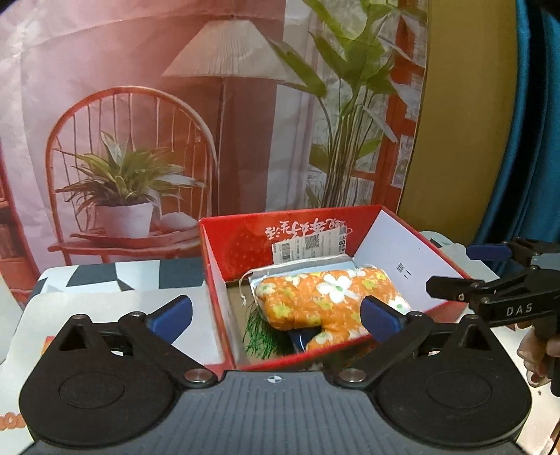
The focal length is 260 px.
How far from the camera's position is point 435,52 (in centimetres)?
44.9

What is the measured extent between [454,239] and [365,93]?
495 mm

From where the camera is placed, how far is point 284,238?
1.247 feet

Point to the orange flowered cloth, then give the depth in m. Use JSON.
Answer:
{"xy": [326, 301], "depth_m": 0.286}

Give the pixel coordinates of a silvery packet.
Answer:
(298, 270)

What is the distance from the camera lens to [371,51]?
440 mm

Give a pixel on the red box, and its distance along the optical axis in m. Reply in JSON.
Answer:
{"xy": [244, 242], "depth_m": 0.363}

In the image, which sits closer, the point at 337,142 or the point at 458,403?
the point at 458,403

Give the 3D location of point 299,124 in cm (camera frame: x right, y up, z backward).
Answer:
(4.7, 22.3, -50.7)

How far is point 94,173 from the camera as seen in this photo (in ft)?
1.42

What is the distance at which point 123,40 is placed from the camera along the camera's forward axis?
1.025ft

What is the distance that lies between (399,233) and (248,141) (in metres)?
0.33

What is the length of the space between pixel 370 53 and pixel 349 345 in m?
0.56

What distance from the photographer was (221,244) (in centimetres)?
35.2

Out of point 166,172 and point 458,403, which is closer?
point 458,403

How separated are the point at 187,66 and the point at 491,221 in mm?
833

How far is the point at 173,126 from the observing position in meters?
0.44

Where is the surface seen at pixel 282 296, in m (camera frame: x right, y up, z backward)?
(0.006, -0.070, -0.283)

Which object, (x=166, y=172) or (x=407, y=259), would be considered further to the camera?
(x=166, y=172)

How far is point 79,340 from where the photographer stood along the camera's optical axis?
0.239 ft
